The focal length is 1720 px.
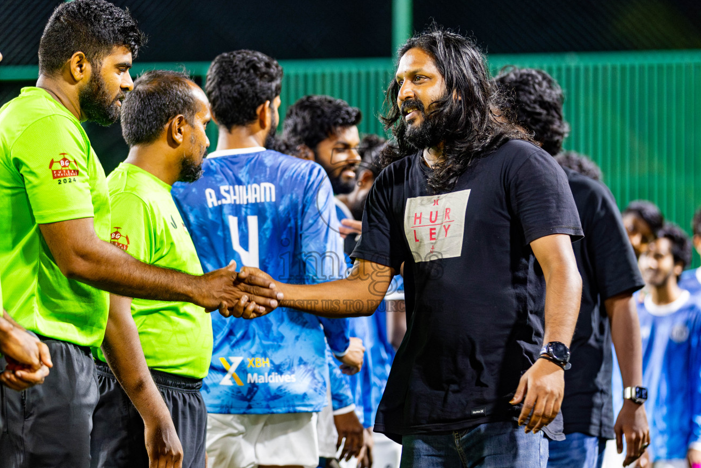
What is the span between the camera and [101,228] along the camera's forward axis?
18.8ft

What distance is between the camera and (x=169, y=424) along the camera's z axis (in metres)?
5.72

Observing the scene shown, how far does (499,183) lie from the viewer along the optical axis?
5.38 meters

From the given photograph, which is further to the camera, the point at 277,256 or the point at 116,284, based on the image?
the point at 277,256

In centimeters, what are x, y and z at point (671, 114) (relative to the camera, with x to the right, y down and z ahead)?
(332, -123, 1776)

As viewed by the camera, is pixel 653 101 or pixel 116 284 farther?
pixel 653 101

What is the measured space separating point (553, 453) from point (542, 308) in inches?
56.7

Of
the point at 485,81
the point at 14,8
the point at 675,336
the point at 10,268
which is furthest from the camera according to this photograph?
the point at 14,8

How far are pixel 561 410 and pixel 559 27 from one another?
1340 centimetres

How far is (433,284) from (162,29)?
15.6 meters

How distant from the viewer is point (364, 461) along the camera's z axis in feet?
29.0

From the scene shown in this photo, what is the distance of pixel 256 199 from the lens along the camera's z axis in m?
7.49

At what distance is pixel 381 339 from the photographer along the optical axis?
11.0 metres

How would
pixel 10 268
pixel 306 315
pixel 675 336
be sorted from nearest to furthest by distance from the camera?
pixel 10 268 < pixel 306 315 < pixel 675 336

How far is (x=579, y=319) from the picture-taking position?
6.91 metres

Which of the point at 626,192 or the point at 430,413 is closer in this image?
the point at 430,413

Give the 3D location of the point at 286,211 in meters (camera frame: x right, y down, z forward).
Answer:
(-0.28, -0.10, 7.52)

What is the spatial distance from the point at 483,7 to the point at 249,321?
1304 cm

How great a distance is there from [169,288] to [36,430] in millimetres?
873

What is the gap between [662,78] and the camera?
58.6 feet

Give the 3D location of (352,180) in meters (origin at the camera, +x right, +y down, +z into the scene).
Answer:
(0.02, -0.34, 10.84)

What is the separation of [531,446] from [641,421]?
1.86 metres

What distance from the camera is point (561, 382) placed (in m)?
4.90
